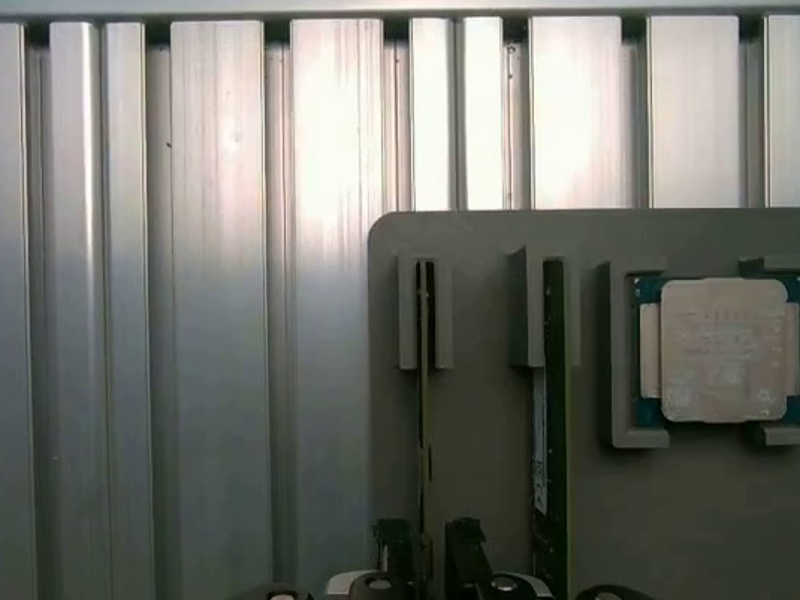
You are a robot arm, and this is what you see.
Is the width of the square silver processor chip small enough for fingers that open to 7.2 cm? Return a boolean. True
If someone slid the grey parts holder near 737,530 over to the square silver processor chip, would it travel up or down in the frame? Up
Which way sideways should the grey parts holder near 737,530 move so that it sits halfway across the photo horizontally? Left
